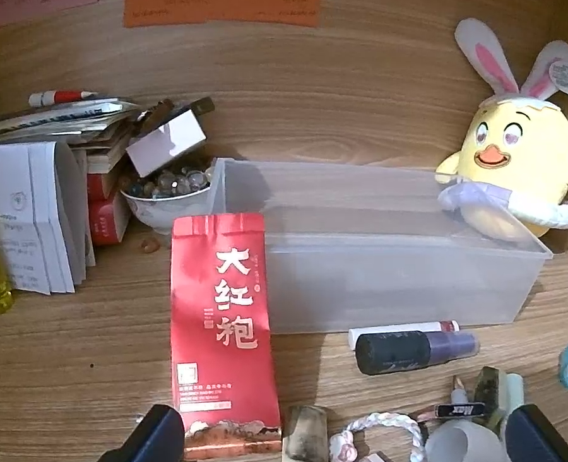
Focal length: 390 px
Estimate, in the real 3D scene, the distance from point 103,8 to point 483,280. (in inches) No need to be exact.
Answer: approx 18 in
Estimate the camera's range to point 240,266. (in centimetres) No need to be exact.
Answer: Maybe 21 cm.
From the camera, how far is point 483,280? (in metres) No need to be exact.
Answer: I'd estimate 0.25 m.
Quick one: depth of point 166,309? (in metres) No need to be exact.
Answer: That's 0.29 m.
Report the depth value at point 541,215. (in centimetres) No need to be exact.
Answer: 33 cm or so.
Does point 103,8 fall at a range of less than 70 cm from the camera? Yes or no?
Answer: yes
